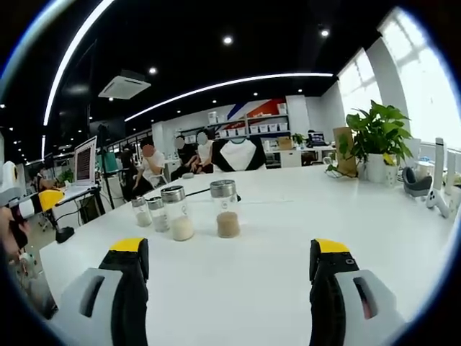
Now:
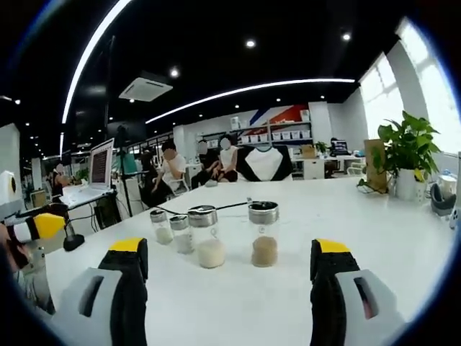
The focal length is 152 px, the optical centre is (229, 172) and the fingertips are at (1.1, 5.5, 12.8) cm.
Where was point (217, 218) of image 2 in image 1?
[185, 194]
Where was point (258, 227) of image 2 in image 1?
[220, 203]
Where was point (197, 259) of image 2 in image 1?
[172, 235]
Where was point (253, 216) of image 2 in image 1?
[213, 191]
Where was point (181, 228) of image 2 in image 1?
[156, 207]
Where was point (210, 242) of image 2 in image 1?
[181, 218]
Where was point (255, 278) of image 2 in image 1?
[220, 247]
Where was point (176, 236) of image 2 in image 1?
[154, 218]
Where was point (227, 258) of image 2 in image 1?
[197, 232]
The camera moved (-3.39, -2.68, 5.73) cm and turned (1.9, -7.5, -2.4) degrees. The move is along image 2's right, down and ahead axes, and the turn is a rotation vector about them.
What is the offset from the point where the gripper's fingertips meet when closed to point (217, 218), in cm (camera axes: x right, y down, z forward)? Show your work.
In image 1: (185, 194)
Lens distortion: small
With the camera's turn undone = (185, 194) rotated by (-1.9, 7.5, 2.4) degrees = (205, 197)
Parallax in y = 197 − 218 = -21 px
Pixels from centre = 197 − 172 = 25 px
Depth = (focal length × move down − pixels from centre × move ahead) / parallax = (152 × (-2.68) − 25 × 5.73) / (-21) = (-407.36 − 143.25) / (-21) = -550.61 / (-21) = 26.2 cm
Right of the camera ≈ -2.1 cm
Down from the camera ≈ 8.1 cm
Offset = (right, down, depth) − fingertips = (-2.1, 8.1, 26.2) − (1.1, 5.5, 12.8) = (-3.2, 2.6, 13.4) cm
Between the fingers? no
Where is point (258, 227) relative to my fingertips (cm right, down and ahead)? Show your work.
In image 1: (220, 203)
Lens distortion: too large to triangulate
Depth by eye ≈ 24.3 cm
Right of the camera ≈ 4.9 cm
Down from the camera ≈ 9.3 cm
Offset = (right, down, depth) − fingertips = (4.9, 9.3, 24.3) − (1.1, 5.5, 12.8) = (3.8, 3.8, 11.5) cm
Between the fingers? no
